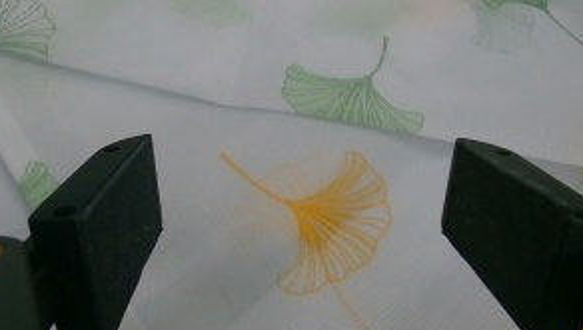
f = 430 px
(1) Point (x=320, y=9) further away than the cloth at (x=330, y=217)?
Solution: Yes
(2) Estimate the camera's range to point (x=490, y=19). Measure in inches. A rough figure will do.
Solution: 8 inches
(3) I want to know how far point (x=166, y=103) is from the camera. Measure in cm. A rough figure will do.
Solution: 17 centimeters
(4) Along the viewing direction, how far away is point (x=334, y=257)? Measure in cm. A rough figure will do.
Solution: 14 centimeters
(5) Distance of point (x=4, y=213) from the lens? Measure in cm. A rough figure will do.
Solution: 14 centimeters
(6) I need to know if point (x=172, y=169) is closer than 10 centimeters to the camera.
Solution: No
